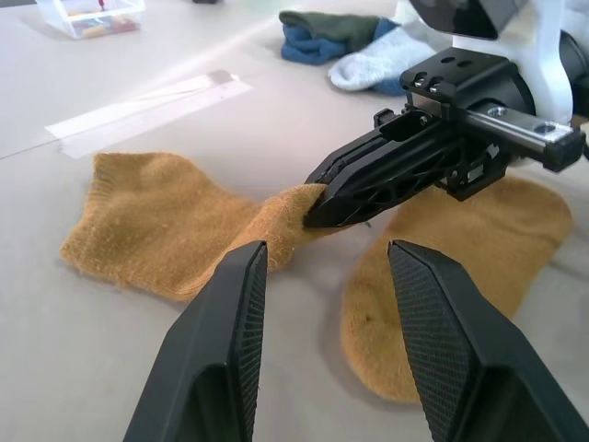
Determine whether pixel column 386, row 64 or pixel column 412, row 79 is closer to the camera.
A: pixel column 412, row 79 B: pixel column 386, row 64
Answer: A
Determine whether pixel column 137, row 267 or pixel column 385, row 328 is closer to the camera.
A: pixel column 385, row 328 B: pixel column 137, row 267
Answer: A
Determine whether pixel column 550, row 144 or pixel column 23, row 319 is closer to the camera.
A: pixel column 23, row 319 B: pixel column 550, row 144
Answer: B
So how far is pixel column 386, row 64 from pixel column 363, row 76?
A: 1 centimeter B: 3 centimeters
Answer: B
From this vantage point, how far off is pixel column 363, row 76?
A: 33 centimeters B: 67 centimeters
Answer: A
